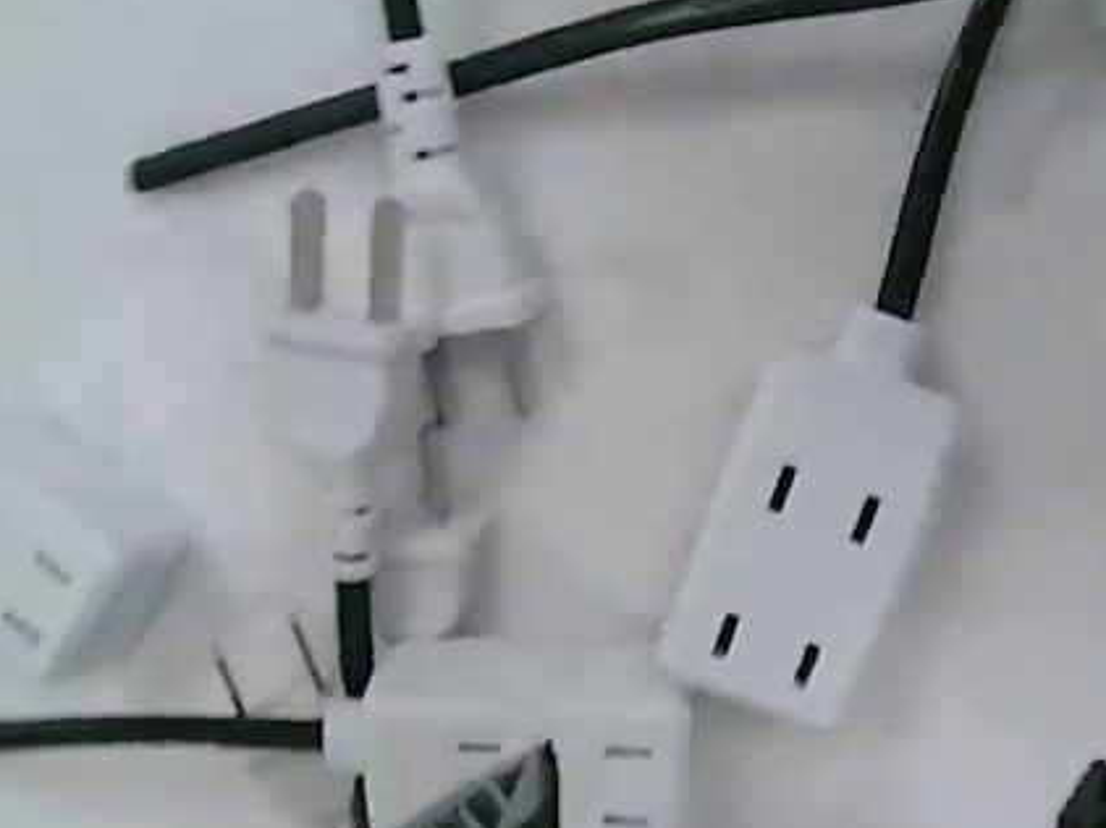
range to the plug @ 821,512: 0.176 m
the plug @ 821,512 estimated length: 0.063 m
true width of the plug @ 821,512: 0.031 m
